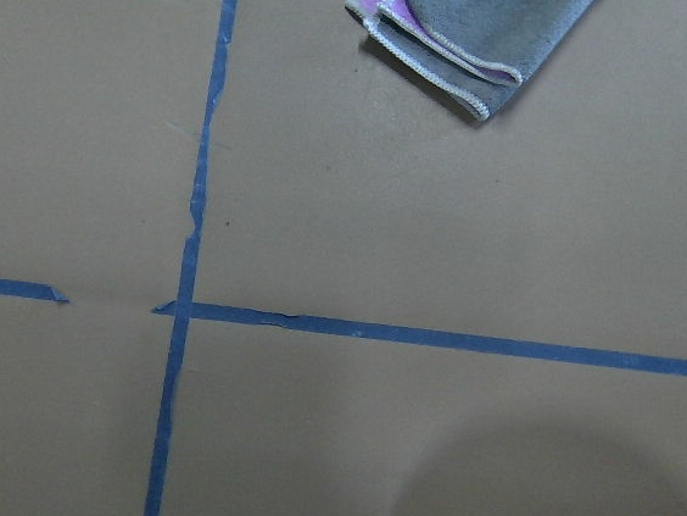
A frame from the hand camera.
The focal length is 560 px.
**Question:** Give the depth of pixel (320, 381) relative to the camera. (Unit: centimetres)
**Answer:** about 34.9 centimetres

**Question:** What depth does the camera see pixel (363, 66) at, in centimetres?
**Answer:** about 37.2 centimetres

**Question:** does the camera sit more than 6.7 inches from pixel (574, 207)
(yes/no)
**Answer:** yes

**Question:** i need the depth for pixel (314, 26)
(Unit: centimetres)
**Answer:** about 37.6 centimetres

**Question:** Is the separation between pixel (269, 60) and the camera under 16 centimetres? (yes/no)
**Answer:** no

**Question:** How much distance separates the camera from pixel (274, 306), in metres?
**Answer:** about 0.354 metres

